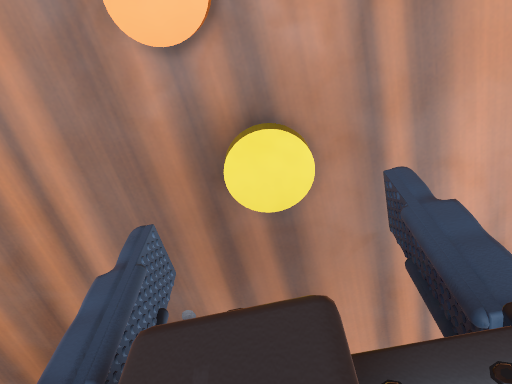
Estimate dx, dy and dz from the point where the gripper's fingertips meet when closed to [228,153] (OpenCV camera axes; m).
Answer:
(-0.021, -0.034, 0.033)

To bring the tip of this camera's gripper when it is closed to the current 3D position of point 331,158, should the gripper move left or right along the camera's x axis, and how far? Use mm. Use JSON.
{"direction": "right", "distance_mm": 34}

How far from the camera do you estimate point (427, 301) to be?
0.12 metres

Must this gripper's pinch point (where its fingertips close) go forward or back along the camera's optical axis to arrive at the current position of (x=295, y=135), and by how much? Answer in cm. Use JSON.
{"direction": "forward", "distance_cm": 3.0}

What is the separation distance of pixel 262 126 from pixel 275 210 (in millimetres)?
47

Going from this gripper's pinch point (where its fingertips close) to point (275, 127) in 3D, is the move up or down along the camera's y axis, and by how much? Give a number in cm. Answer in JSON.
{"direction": "up", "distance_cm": 4.6}

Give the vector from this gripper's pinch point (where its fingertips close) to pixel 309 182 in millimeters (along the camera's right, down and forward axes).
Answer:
(22, -19, 41)

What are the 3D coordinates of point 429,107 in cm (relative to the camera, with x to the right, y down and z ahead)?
(8.9, -4.4, 19.2)

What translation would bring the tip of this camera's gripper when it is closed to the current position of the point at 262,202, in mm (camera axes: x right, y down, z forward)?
(-3, -8, 46)

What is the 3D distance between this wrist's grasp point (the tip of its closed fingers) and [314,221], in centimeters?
7.1

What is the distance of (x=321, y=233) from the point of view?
0.742ft

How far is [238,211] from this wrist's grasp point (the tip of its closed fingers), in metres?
0.06

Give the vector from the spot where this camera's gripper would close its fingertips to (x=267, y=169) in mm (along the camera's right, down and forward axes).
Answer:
(-1, -26, 37)

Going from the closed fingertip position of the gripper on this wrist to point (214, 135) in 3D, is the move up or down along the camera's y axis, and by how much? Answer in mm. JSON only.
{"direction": "up", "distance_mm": 44}

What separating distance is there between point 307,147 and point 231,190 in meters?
0.05

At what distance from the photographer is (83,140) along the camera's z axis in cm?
19.5

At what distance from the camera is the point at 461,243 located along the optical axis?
9.9 cm

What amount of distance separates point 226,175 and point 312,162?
0.149ft

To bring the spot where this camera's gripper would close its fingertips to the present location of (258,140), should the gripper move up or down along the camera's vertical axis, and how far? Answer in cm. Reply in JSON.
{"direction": "up", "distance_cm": 4.0}

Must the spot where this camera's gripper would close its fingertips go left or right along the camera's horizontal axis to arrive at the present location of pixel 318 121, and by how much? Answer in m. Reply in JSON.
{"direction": "right", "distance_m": 0.026}
